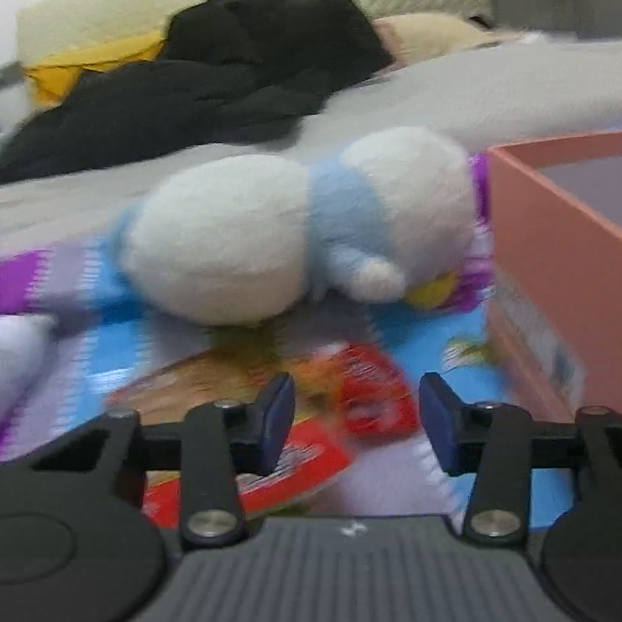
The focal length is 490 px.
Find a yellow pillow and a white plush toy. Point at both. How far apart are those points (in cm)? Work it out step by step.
Yellow pillow: pixel (52, 77), depth ≈ 129.3 cm
White plush toy: pixel (233, 239), depth ≈ 26.7 cm
Gap in the image plane ≈ 112.3 cm
Depth gap = 129.3 - 26.7 = 102.6 cm
Distance = √(gap in the image plane² + depth gap²) = √(112.3² + 102.6²) = 152.1 cm
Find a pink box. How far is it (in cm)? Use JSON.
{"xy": [589, 213], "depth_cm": 14.2}
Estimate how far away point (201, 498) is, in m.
0.06
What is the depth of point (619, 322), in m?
0.14
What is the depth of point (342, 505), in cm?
19.4
